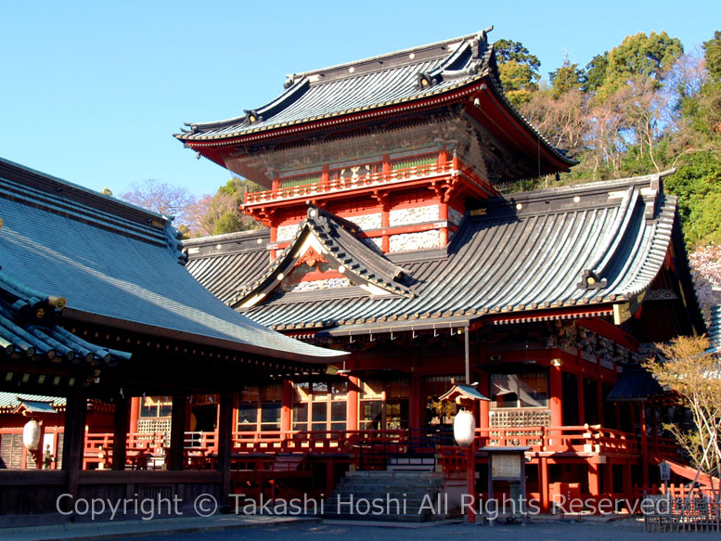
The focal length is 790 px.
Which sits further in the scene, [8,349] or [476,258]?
[476,258]

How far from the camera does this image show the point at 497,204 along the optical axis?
91.9 ft

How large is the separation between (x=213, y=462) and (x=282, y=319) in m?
4.93

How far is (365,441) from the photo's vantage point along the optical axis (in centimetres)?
2114

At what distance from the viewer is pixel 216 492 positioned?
17.8 metres

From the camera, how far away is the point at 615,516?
19552mm

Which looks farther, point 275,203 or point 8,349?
point 275,203

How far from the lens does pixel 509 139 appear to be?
29787 millimetres

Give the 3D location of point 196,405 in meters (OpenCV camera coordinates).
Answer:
(-5.62, 4.63, 27.03)

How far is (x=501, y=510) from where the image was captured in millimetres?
19681

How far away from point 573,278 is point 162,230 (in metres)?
11.5

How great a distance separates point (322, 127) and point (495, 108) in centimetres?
617

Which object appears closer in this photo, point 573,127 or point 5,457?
point 5,457

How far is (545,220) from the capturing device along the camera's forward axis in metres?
26.6

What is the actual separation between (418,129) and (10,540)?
786 inches

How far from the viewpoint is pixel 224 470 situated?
18.0 meters

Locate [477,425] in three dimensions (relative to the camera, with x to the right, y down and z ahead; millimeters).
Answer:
(3317, 4396, 22401)

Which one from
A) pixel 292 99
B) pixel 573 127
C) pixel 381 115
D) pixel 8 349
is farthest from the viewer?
pixel 573 127

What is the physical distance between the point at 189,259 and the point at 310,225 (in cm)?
921

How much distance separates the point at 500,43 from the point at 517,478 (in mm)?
68184

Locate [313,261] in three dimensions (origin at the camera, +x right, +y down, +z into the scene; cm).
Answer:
(-156, -31, 2610)

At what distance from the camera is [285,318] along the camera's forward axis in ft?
80.0

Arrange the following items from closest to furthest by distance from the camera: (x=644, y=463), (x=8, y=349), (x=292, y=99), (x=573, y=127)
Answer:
(x=8, y=349) → (x=644, y=463) → (x=292, y=99) → (x=573, y=127)
